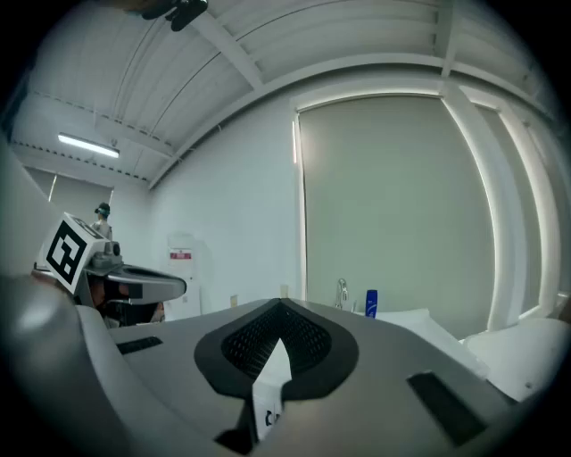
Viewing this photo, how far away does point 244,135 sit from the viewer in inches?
46.36

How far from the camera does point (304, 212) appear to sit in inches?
36.55

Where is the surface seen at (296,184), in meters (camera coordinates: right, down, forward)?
(0.085, -0.306, 0.870)

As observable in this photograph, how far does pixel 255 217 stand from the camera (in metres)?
0.941

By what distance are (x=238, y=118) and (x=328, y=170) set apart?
4.390ft

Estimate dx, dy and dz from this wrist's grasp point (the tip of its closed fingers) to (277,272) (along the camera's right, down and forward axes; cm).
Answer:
(-3.0, 20.7, 69.6)

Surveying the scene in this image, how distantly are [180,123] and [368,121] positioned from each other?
227.5cm

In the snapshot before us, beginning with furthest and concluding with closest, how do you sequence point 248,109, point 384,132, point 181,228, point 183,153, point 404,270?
1. point 183,153
2. point 181,228
3. point 248,109
4. point 384,132
5. point 404,270

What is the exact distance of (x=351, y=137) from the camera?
839 mm

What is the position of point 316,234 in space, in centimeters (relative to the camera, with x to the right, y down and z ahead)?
(21.2, 2.7, 87.0)

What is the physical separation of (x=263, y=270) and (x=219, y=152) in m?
1.395

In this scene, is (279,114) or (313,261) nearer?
(313,261)

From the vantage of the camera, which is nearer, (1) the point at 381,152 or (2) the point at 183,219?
(1) the point at 381,152

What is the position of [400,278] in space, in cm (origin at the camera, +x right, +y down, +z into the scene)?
(66.3, 27.3, 60.4)

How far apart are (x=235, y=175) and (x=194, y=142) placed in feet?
4.067

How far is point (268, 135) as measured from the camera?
3.368 feet

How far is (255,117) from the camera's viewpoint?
1.162 metres

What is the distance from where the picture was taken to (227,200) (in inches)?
43.78

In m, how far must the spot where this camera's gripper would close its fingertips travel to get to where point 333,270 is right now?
0.774

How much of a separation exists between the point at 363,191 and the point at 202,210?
1.462 m

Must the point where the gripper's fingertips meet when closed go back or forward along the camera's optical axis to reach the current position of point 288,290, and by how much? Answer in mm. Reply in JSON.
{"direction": "forward", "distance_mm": 646}

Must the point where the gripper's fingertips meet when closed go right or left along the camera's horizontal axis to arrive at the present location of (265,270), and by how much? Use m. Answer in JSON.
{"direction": "left", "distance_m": 0.112}

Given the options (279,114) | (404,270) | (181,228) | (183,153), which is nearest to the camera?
(404,270)

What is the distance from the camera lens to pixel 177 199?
5.473ft

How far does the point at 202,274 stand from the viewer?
1.144 metres

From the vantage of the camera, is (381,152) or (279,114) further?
(279,114)

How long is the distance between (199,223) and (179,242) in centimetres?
29.6
